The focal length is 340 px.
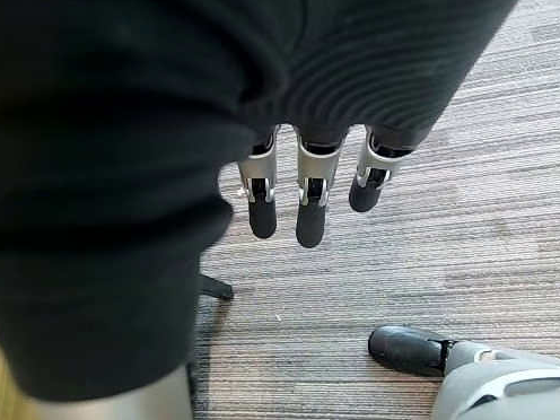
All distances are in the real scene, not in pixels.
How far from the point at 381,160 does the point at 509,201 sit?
1.611 ft

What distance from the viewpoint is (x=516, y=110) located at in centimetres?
56.1

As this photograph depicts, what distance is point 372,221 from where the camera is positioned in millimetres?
566

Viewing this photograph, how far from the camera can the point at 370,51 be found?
63 mm

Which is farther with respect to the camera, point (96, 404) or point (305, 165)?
point (305, 165)

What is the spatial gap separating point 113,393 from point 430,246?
0.543 metres

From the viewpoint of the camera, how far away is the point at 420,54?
65 millimetres

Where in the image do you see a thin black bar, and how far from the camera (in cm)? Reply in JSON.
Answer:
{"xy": [217, 289], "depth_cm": 54.7}

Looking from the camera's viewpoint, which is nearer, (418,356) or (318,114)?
(318,114)

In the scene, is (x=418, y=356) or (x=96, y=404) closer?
(x=96, y=404)

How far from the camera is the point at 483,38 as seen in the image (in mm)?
68

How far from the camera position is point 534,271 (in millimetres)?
477

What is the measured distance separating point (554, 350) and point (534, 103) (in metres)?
0.380

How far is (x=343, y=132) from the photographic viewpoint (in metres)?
0.114

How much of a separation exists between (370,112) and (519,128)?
1.960 ft

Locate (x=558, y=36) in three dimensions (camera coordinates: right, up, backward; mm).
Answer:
(460, 285, -581)

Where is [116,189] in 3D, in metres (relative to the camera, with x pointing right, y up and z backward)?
(-0.022, 0.003, -0.046)

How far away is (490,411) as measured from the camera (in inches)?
4.58

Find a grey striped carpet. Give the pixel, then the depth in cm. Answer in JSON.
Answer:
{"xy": [519, 222], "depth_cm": 50.4}
